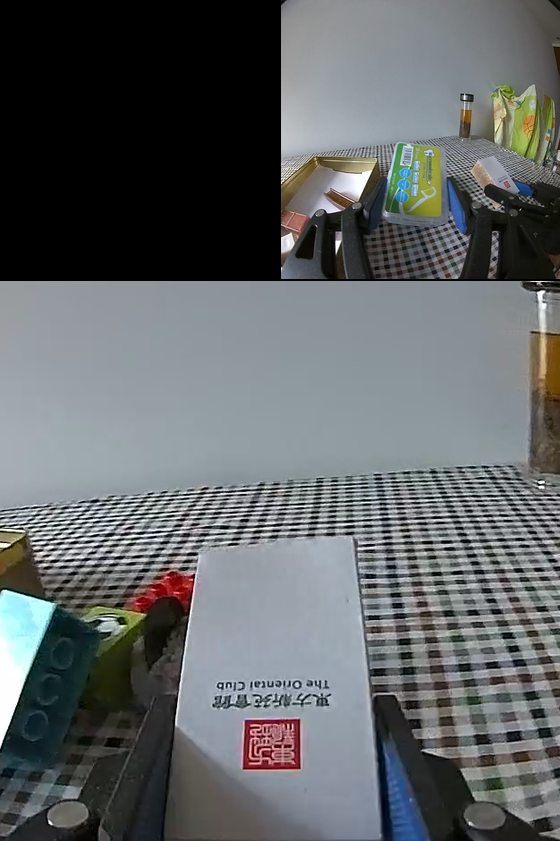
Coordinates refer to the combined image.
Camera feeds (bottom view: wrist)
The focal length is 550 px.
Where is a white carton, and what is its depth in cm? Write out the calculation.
Location: (274, 695)
Endpoints: (175, 709), (372, 698)
Apparent size = √((372 - 175)² + (709 - 698)²) = 197 px
Actual size ≈ 4.0 cm
Depth = focal length · actual size / apparent size = 550 · 4.0 / 197 = 11.2 cm
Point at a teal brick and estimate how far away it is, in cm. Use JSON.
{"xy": [28, 677], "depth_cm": 18.8}
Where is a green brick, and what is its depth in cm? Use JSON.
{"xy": [113, 650], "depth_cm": 22.9}
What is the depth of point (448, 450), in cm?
51.7
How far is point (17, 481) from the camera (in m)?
0.554
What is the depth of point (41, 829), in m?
0.072
